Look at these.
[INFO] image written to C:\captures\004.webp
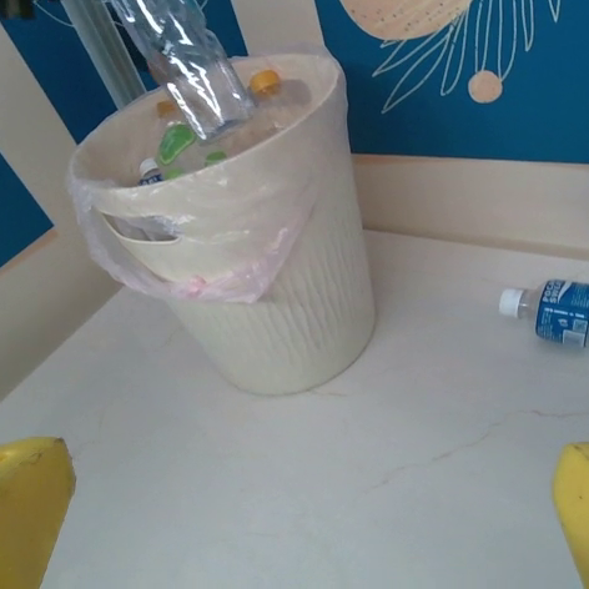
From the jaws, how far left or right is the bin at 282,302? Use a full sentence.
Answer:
The left-right offset of the bin at 282,302 with respect to the end effector is 0.025 m left.
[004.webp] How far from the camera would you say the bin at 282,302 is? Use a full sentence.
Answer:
The range from the camera to the bin at 282,302 is 0.455 m.
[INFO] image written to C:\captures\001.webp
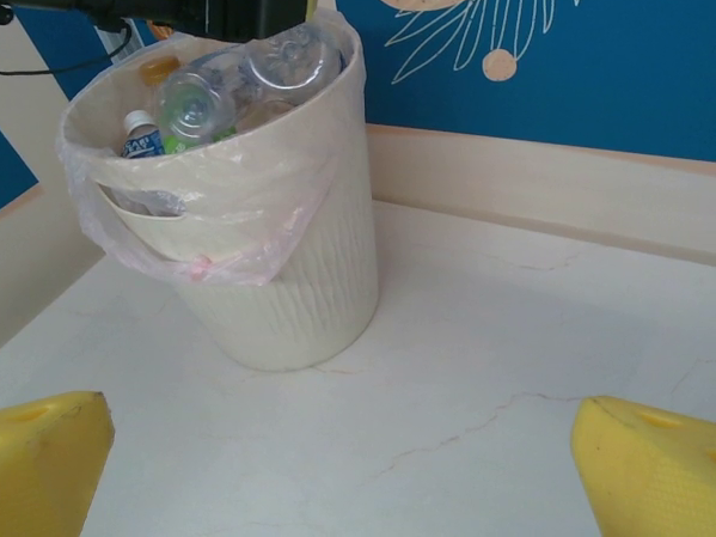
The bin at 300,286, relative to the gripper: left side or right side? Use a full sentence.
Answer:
Measured against the claw, the bin at 300,286 lies left.
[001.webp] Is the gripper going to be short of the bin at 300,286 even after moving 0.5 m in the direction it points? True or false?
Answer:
False.
